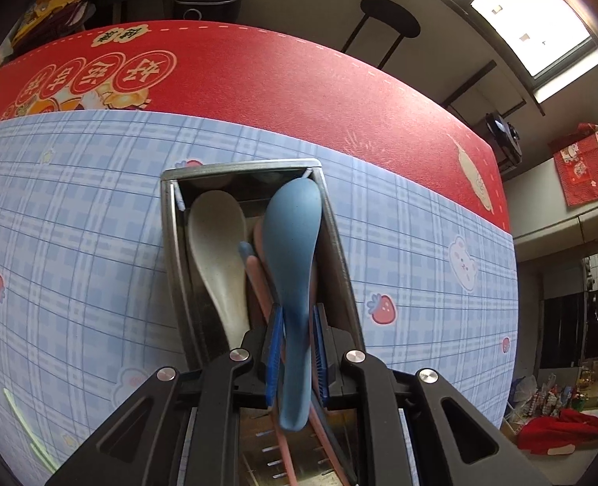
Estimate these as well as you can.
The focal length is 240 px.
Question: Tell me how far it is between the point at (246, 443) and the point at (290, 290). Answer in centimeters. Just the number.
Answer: 12

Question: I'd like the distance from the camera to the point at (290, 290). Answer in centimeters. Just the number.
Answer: 12

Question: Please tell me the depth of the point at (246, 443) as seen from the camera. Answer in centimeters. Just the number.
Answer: 12

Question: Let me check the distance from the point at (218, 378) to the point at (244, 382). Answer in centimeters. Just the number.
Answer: 1

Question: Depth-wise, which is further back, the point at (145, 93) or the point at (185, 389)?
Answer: point at (145, 93)

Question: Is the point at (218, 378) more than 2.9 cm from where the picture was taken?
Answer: yes

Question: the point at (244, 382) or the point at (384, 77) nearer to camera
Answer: point at (244, 382)

